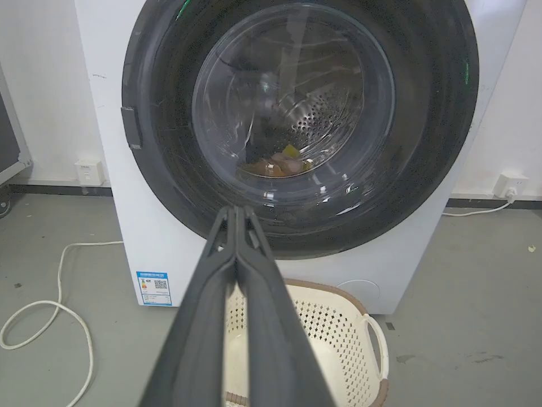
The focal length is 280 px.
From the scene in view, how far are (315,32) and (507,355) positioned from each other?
79.9cm

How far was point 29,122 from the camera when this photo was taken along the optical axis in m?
0.908

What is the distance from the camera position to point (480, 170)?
1.132m

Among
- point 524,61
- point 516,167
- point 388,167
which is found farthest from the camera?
point 516,167

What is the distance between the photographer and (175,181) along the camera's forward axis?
1.433ft

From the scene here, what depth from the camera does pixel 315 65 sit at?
1.375ft

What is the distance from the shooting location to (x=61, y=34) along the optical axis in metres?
0.773

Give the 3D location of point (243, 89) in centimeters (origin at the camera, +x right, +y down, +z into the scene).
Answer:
(-4.4, -18.1, 43.0)

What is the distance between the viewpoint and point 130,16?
33.8 centimetres

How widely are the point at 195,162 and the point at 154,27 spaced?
20.0cm

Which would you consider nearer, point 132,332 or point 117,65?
point 117,65

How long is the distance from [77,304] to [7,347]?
15.9 centimetres

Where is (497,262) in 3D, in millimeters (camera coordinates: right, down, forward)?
(715, 187, 928)

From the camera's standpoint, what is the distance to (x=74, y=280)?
2.342 ft

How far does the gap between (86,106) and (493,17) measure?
3.571 feet

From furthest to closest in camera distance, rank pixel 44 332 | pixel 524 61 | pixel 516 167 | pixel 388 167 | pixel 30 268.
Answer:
pixel 516 167
pixel 524 61
pixel 30 268
pixel 44 332
pixel 388 167

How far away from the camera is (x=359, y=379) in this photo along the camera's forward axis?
500 millimetres

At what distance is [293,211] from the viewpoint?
1.623 ft

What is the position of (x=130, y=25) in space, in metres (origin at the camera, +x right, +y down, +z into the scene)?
(-0.190, -0.242, 0.343)

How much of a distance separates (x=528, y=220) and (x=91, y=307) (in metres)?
1.565

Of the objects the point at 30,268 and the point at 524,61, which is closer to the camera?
the point at 30,268

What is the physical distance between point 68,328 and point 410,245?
0.776 metres
